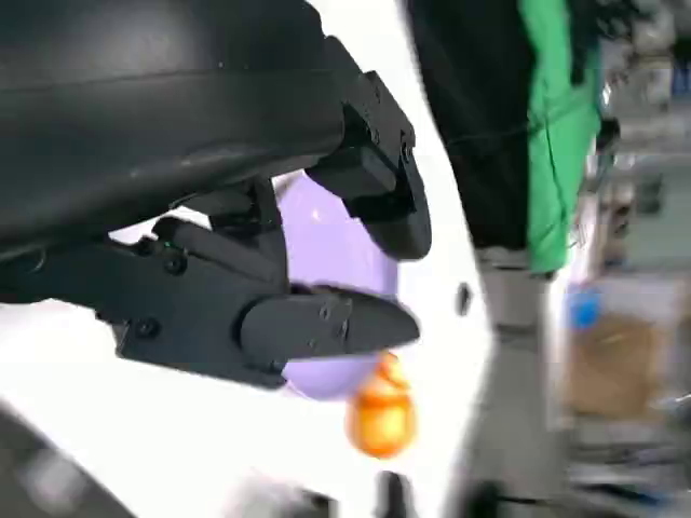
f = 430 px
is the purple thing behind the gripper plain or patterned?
it looks plain, with a smooth solid purple surface.
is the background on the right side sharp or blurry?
pretty blurry
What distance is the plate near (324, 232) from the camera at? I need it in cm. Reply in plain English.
Around 37.5 centimeters.
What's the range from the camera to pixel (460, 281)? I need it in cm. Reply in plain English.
I'd say 69.1 centimeters.
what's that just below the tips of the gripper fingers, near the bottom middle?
it's a shiny, rounded orange object sitting on the white table.
